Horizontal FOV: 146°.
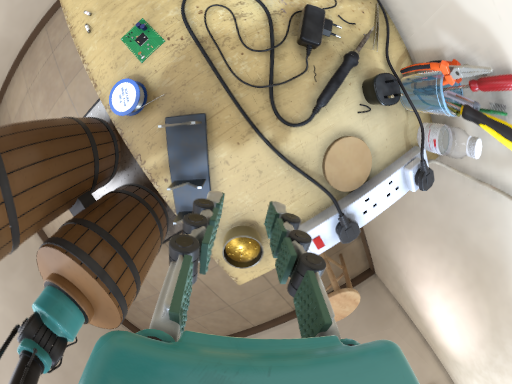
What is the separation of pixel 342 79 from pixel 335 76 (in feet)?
0.037

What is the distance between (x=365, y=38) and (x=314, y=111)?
15.9cm

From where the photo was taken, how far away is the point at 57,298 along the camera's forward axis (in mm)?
304

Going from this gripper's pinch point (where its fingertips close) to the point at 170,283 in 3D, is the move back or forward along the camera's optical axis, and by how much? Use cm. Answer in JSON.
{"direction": "back", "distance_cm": 8.4}

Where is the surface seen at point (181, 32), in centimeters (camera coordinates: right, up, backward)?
(-10.8, 23.1, -21.2)

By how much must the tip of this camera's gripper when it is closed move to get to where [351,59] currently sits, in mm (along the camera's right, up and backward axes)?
(146, 212, -76)

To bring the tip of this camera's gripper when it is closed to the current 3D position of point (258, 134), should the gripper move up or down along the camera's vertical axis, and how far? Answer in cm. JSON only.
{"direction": "up", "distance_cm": 10.0}

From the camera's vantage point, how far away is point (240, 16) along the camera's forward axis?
212mm

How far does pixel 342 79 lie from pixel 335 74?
0.040 feet

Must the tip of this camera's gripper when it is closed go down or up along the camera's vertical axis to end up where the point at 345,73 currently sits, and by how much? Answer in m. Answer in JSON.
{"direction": "up", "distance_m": 0.191}

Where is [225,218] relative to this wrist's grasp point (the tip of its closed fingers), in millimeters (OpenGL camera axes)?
(-40, -21, -166)

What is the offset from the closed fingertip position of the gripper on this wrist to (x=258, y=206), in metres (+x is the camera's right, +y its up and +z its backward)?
(0.012, -0.002, -0.164)

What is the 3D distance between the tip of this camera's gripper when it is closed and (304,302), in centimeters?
8.0

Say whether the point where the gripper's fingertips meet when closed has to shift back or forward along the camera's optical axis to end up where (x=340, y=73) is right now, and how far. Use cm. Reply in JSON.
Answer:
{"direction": "forward", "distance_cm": 8.7}

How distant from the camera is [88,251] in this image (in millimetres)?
401

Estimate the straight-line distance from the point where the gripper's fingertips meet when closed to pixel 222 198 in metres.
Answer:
0.023

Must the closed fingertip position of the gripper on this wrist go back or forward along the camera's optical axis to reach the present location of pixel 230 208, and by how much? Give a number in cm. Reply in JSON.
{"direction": "forward", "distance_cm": 16.1}

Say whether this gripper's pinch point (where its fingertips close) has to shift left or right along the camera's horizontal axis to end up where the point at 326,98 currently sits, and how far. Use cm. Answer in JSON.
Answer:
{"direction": "right", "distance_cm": 10.6}

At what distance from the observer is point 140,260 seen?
1.930ft

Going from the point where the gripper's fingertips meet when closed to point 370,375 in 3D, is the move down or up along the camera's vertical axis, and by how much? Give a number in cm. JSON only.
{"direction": "down", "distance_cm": 2.2}
